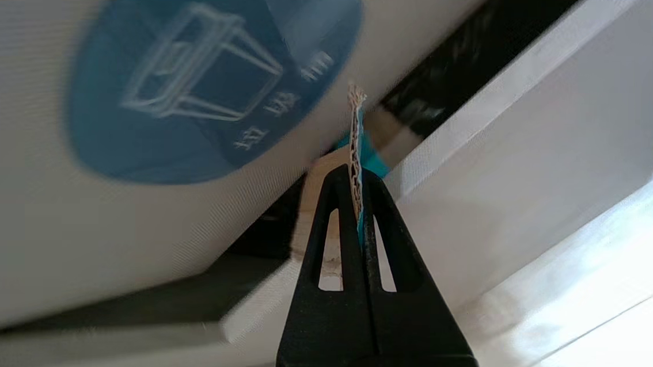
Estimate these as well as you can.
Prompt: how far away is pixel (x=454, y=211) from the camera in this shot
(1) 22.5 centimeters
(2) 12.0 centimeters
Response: 1

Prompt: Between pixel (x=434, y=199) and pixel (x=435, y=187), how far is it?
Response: 1.3 centimeters

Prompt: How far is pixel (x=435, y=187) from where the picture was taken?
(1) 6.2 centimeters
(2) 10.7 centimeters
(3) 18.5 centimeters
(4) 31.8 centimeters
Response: 3

